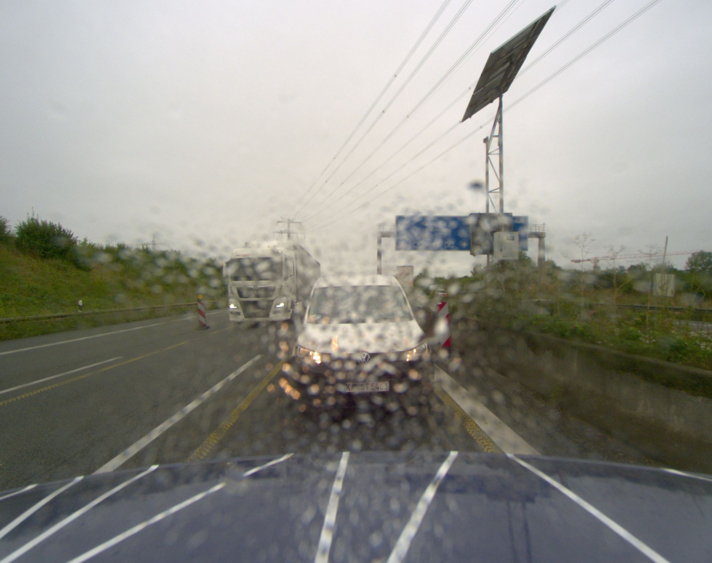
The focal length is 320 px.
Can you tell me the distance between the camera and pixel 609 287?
33886 millimetres

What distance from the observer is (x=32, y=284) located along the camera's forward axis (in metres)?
18.3

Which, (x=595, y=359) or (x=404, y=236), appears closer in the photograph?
(x=595, y=359)

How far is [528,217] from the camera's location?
39.5 metres

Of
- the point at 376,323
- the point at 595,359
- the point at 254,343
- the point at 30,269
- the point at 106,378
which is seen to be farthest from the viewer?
the point at 30,269

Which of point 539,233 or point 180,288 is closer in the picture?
point 180,288

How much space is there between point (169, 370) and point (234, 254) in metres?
7.16

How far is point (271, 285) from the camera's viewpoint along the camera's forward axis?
509 inches

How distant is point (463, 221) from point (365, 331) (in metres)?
38.2

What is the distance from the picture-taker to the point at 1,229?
21097 millimetres

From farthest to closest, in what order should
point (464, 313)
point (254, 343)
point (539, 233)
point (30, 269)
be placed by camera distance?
point (539, 233) > point (30, 269) > point (254, 343) > point (464, 313)

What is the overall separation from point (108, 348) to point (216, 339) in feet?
10.5

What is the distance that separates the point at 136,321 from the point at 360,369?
19.6 m

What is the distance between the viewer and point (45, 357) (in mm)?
8621

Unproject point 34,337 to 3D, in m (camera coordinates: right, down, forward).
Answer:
(-12.73, 2.20, 12.24)

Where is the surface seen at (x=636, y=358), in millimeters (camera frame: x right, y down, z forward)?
(2977, 815, 3448)

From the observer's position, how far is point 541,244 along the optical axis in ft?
132

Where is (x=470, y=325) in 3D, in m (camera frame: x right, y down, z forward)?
(2.52, 0.97, 7.08)

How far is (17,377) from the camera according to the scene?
6.53 m

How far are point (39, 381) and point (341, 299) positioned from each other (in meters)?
6.40

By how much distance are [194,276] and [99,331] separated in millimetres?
29086

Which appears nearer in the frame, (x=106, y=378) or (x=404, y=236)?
(x=106, y=378)

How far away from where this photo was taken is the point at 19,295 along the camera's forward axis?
17254mm
